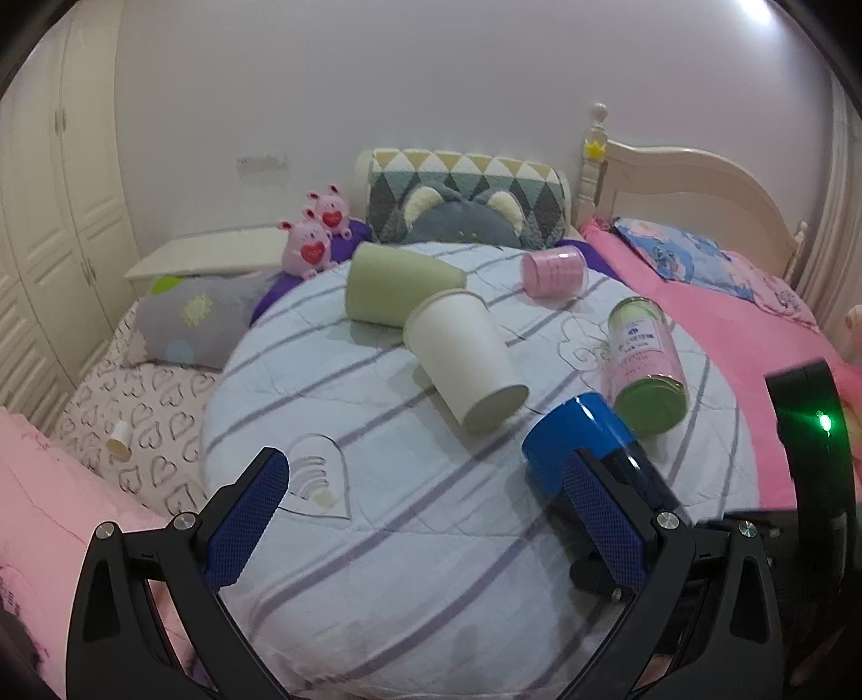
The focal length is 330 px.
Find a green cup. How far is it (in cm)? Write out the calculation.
Position in the image: (399, 286)
Edge pixels: (399, 327), (411, 251)
Apparent size = √((411 - 399)² + (327 - 251)²) = 77 px
Real size ≈ 7.2 cm
Depth = focal length × real size / apparent size = 330 × 7.2 / 77 = 30.9 cm
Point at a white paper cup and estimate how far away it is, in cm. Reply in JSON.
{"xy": [464, 360], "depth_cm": 21.6}
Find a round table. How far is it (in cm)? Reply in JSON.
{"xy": [377, 539], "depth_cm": 16.5}
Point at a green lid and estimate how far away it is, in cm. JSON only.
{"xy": [651, 406], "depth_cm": 20.6}
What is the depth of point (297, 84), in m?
0.85
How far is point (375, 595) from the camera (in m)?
0.14
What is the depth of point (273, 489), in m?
0.10
